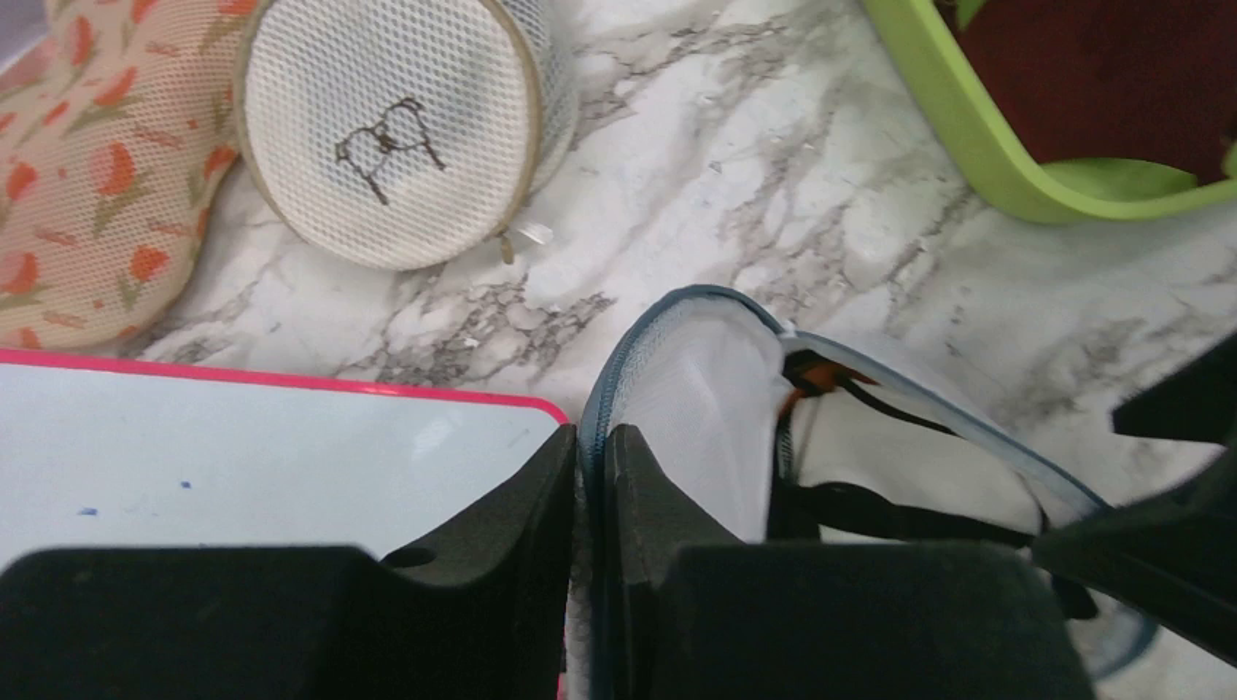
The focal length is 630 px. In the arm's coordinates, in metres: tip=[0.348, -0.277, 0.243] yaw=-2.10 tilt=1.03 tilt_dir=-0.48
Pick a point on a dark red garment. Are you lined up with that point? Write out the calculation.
Dark red garment: at (1106, 72)
Going straight down, the gripper lands at: (636, 449)
Gap right in the picture ~ 0.255 m
Gap up in the picture ~ 0.199 m
Picture right, in the arm's axes = (cos(yaw), sin(yaw)) = (cos(-2.10), sin(-2.10)) = (-0.505, -0.863)
Picture up, in the arm's axes = (-sin(yaw), cos(yaw)) = (0.863, -0.505)
Move = gap right * picture right + gap up * picture up = 0.255 * (-0.505, -0.863) + 0.199 * (0.863, -0.505) = (0.043, -0.321) m
Target = tip + move = (0.348, -0.277) + (0.043, -0.321) = (0.391, -0.598) m
Length of the move = sqrt(0.043**2 + (-0.321)**2) = 0.324 m
Lined up (within 0.02 m)? 0.324 >= 0.02, so no
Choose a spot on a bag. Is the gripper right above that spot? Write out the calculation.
Bag: at (813, 436)
Going straight down, the gripper lands at: (636, 449)
Gap right in the picture ~ 0.091 m
Gap up in the picture ~ 0.006 m
Picture right, in the arm's axes = (cos(yaw), sin(yaw)) = (cos(-2.10), sin(-2.10)) = (-0.505, -0.863)
Picture up, in the arm's axes = (-sin(yaw), cos(yaw)) = (0.863, -0.505)
Move = gap right * picture right + gap up * picture up = 0.091 * (-0.505, -0.863) + 0.006 * (0.863, -0.505) = (-0.041, -0.082) m
Target = tip + move = (0.348, -0.277) + (-0.041, -0.082) = (0.307, -0.359) m
Length of the move = sqrt((-0.041)**2 + (-0.082)**2) = 0.092 m
Lined up (within 0.02 m)? 0.092 >= 0.02, so no
